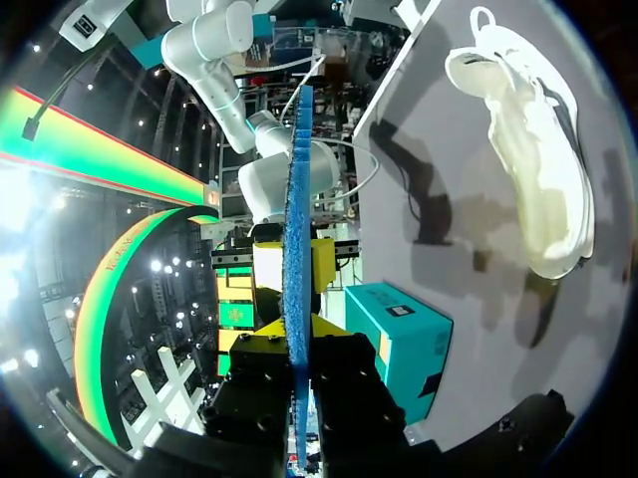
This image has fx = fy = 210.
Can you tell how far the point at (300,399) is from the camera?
2.8 inches

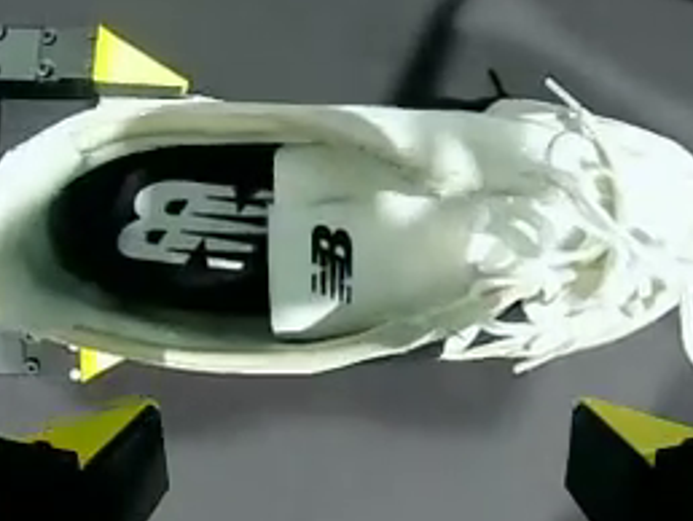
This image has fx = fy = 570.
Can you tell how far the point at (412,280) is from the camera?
6.3 inches

